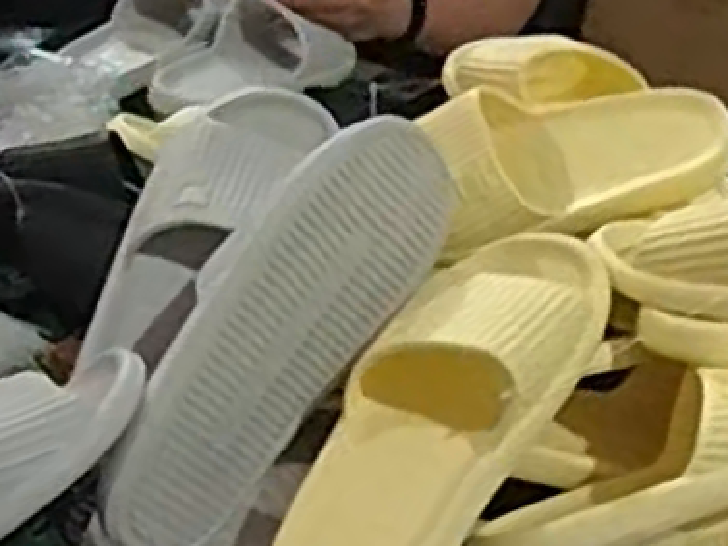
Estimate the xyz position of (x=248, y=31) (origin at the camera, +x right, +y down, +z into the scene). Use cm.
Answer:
(-11.2, -23.3, 121.3)

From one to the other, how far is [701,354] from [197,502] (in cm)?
27.7

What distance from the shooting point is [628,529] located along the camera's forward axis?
2.041ft

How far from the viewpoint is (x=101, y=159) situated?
0.861m

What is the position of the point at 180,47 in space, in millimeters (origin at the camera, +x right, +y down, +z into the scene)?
(-170, -209, 1155)

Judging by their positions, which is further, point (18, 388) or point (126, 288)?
point (126, 288)

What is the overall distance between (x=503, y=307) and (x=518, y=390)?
58 mm

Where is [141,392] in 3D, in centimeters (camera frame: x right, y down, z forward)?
(-11.6, 6.3, 65.1)

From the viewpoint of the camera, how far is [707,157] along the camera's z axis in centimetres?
75.0

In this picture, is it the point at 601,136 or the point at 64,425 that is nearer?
the point at 64,425

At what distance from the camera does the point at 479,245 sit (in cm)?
74.8

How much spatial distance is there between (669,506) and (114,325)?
34.8 cm

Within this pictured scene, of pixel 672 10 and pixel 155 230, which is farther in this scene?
pixel 672 10

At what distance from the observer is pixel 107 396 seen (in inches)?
25.28

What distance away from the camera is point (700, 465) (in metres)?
0.624

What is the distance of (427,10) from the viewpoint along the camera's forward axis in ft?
4.300

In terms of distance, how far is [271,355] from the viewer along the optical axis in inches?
27.02

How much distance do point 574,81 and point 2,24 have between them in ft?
1.856

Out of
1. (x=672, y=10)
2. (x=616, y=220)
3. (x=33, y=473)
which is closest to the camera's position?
(x=33, y=473)

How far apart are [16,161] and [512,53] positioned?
0.348 m

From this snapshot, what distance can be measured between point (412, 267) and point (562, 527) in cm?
17.7

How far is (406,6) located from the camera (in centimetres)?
121.4

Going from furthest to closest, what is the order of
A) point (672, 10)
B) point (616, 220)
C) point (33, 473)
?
point (672, 10)
point (616, 220)
point (33, 473)
